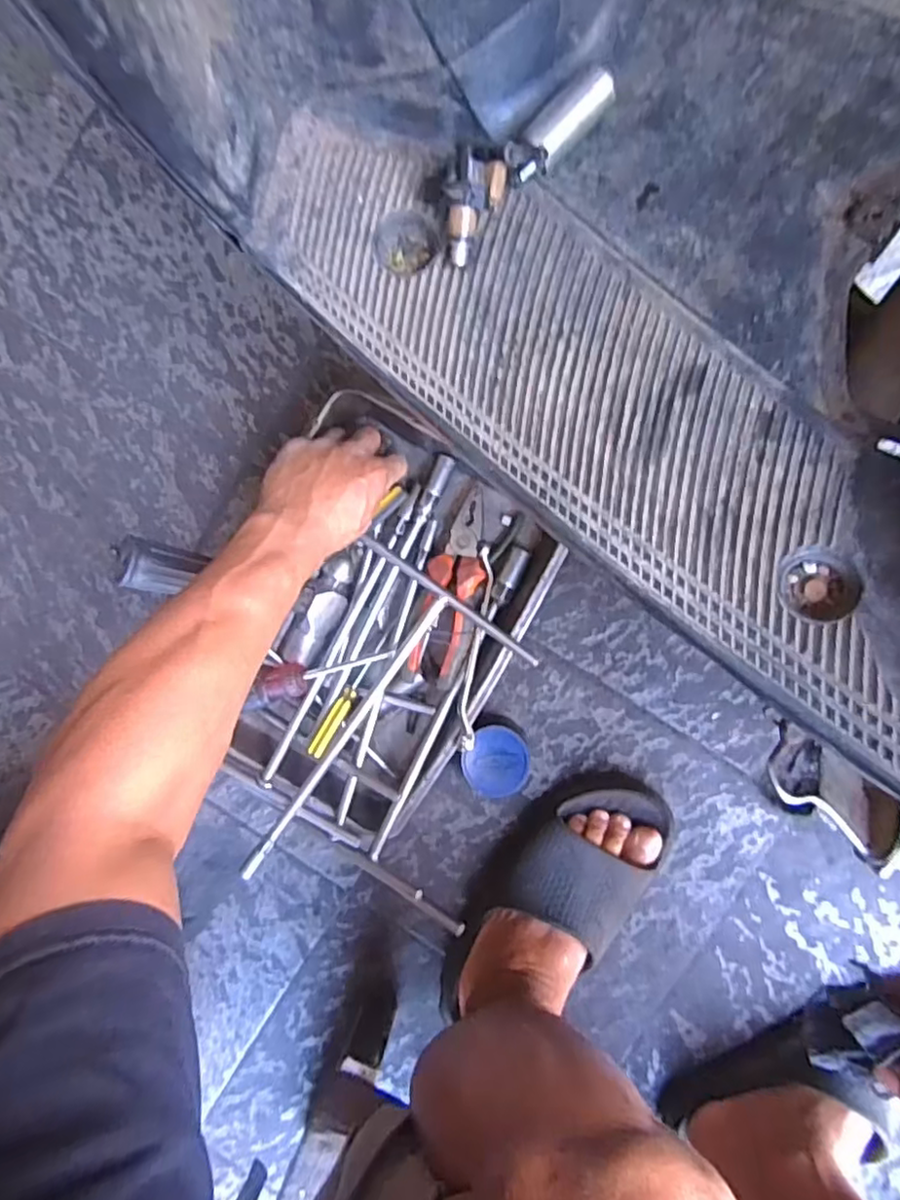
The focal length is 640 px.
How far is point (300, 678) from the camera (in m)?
0.562
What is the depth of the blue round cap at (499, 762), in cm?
55.9
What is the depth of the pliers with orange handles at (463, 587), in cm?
56.5
